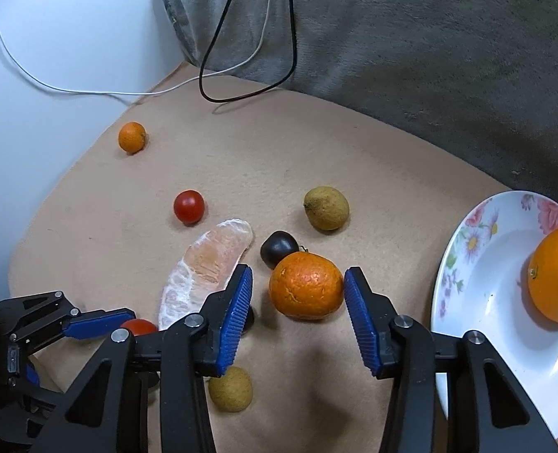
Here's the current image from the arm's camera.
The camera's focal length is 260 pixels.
How far is the spot at pixel (145, 53) to the spot at pixel (405, 346) (millimeters)? Answer in JSON. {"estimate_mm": 441}
The spot at pixel (232, 126) to the spot at pixel (136, 399), how far (millimeters)? Answer in JSON. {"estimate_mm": 242}
Distance of the spot at pixel (269, 343) from the lens (millimeters)? Answer in JSON. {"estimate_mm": 140}
Which is further into the scene, the spot at pixel (136, 399) or the spot at pixel (145, 53)? Answer in JSON. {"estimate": "spot at pixel (145, 53)"}
The spot at pixel (405, 346) is how far from the camera (millimeters)? Answer in JSON. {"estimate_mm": 66}
the camera and the spot at pixel (444, 289) more than 50 mm apart? Answer in JSON. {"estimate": true}
